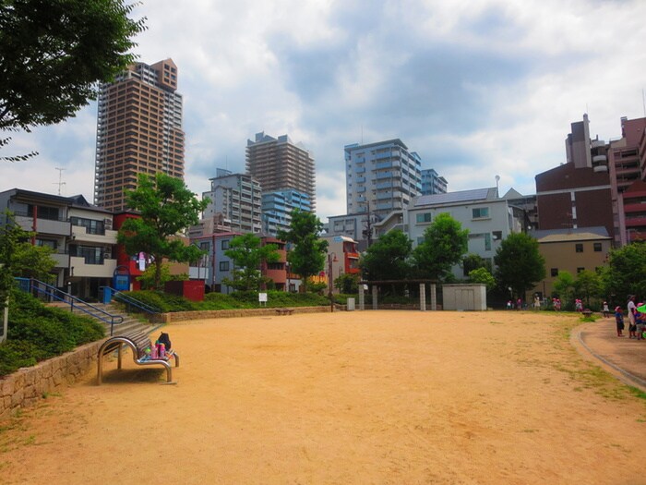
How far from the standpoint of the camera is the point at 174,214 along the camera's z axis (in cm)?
2781

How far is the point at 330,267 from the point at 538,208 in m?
41.7

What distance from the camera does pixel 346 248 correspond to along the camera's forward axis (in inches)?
2736

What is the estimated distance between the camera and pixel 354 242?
2815 inches

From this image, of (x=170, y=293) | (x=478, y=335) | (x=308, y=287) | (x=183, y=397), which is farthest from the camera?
(x=308, y=287)

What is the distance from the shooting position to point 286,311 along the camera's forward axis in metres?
33.7

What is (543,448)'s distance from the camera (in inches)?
212

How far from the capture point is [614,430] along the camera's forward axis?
6.04 meters

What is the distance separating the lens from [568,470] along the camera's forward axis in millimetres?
4715

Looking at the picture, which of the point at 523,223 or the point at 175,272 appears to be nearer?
the point at 175,272

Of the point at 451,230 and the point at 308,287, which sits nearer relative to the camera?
the point at 451,230

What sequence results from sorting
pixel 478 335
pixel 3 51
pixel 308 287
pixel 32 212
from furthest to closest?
pixel 308 287, pixel 32 212, pixel 478 335, pixel 3 51

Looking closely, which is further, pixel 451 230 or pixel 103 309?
pixel 451 230

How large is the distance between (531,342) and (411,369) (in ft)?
24.9

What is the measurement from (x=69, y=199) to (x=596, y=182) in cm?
6850

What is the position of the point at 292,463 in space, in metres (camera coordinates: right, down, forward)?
(-0.36, 2.54, 4.89)

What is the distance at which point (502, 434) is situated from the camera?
5887 millimetres

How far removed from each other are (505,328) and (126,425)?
18972 mm

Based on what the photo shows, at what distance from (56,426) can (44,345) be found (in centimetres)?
353

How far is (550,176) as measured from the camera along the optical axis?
66.1m

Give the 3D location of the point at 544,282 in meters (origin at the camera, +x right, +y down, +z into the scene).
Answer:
(28.03, 5.01, 53.75)

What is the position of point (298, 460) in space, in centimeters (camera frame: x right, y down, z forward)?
(-29, 255, 498)

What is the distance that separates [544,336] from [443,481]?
15.2m
